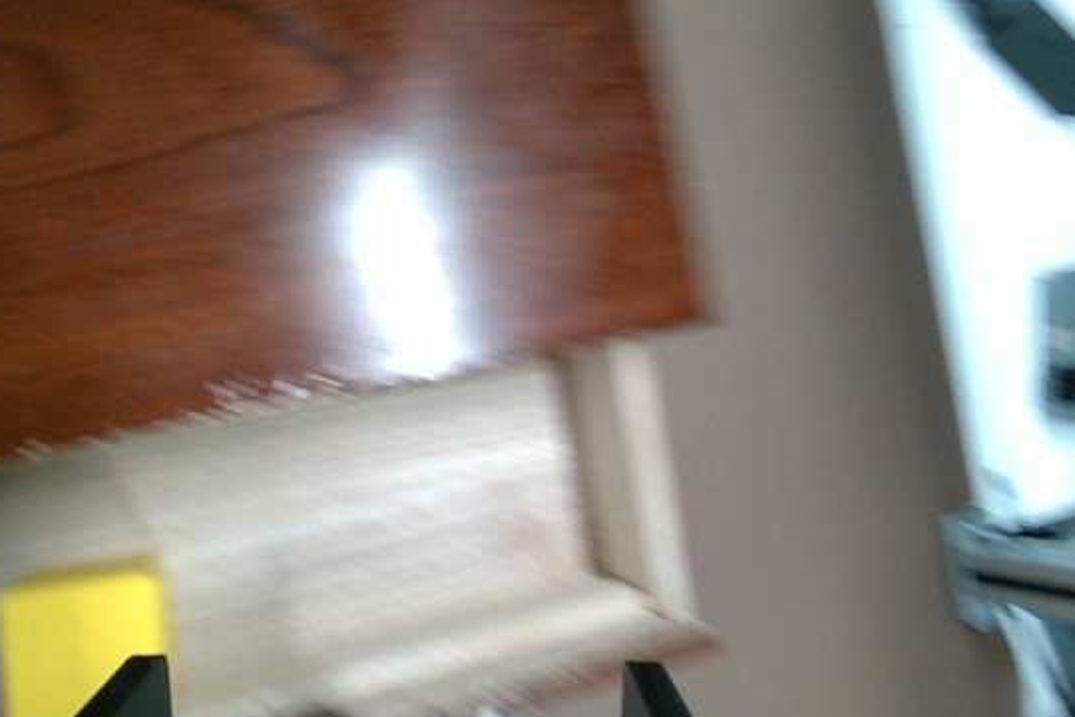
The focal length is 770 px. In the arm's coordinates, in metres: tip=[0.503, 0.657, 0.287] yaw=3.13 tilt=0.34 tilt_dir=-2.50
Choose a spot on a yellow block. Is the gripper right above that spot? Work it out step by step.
Yellow block: pixel (72, 624)
Spot straight below the gripper: (318, 575)
Error right in the picture ≈ -0.085 m
Error up in the picture ≈ -0.004 m
Picture right, in the arm's axes = (cos(yaw), sin(yaw)) = (cos(3.13), sin(3.13)) = (-1.000, 0.012)
Picture up, in the arm's axes = (-sin(yaw), cos(yaw)) = (-0.012, -1.000)
Move = error right * picture right + error up * picture up = -0.085 * (-1.000, 0.012) + (-0.004) * (-0.012, -1.000) = (0.085, 0.003) m
Goal = tip + move = (0.503, 0.657) + (0.085, 0.003) = (0.588, 0.660) m
Distance to move = sqrt(0.085^2 + 0.003^2) = 0.085 m
Lined up (within 0.02 m)? 0.085 >= 0.02, so no
